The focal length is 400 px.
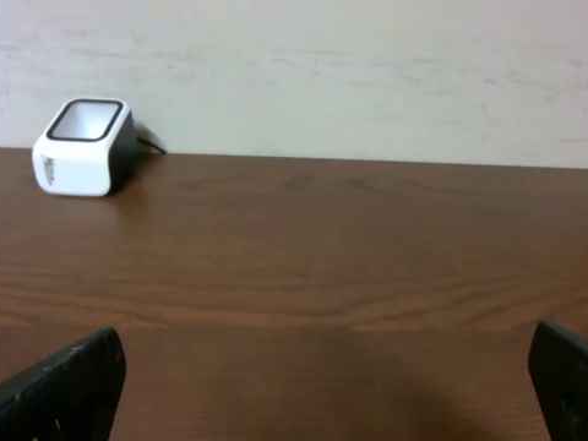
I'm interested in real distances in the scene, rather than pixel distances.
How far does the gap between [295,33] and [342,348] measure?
410mm

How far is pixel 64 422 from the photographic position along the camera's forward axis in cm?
7.6

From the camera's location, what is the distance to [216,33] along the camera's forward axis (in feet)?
1.72

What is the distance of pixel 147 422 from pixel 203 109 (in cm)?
43.4

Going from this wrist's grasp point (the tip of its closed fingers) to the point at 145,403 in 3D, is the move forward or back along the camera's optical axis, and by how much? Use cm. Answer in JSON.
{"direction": "forward", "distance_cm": 16.5}

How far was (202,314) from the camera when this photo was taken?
0.33 metres

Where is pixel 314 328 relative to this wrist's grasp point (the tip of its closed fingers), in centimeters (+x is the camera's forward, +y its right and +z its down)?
(21.8, 1.0, 5.1)

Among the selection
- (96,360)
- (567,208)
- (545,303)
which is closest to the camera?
(96,360)

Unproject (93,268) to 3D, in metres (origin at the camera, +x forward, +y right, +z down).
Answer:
(0.376, -0.183, 0.044)

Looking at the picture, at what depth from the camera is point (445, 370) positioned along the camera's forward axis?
27.8 centimetres

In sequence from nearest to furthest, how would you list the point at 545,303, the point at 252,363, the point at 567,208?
the point at 252,363 → the point at 545,303 → the point at 567,208

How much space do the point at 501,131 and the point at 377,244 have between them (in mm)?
316

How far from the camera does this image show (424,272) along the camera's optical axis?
37.4cm

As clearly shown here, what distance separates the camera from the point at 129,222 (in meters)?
0.45

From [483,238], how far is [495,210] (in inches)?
3.02

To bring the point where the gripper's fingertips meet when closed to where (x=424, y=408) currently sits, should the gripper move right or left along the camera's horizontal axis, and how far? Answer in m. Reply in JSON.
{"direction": "right", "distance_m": 0.079}

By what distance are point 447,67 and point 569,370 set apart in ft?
1.76

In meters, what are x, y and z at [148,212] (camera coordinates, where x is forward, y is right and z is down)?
(0.464, -0.164, -0.009)

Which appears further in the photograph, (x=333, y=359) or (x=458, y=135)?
(x=458, y=135)

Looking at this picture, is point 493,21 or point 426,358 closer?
point 426,358

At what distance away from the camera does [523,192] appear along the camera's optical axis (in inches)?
20.53

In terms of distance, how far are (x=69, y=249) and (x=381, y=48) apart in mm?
442

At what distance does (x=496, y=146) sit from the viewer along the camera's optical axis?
1.918 ft

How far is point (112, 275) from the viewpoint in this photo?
0.37m

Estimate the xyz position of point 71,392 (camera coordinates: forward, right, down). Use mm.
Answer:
(77, -41, 32)

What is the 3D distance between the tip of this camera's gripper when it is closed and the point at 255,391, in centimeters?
19.1
